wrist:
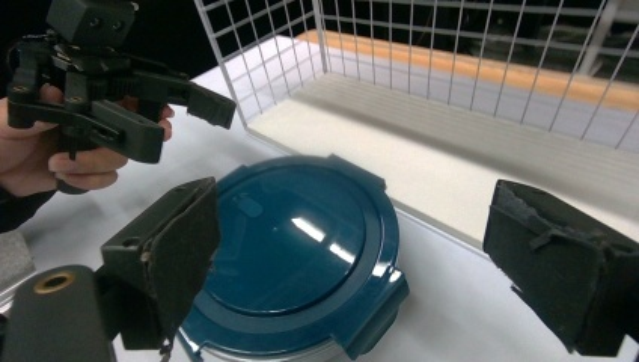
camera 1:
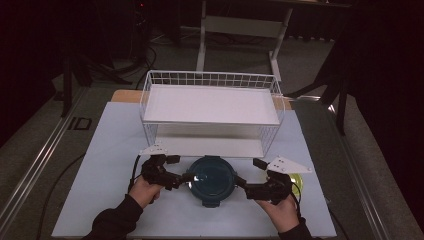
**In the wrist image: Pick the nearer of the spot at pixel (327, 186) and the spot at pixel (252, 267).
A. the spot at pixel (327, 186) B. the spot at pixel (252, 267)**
B

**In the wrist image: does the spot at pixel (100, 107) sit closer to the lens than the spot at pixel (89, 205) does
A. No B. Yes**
B

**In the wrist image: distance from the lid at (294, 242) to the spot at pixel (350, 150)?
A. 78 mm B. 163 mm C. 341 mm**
B

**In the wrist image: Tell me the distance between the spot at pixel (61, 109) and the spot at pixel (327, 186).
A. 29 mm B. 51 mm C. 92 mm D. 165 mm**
D

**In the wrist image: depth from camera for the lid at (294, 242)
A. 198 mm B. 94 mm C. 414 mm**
A

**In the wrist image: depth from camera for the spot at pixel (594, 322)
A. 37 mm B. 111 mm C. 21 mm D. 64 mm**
D

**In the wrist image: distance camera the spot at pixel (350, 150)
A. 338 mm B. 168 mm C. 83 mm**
A

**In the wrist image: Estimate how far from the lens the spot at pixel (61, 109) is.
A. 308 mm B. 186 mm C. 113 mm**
B

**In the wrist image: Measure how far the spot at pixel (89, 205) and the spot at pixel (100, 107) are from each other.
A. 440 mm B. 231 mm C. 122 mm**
B

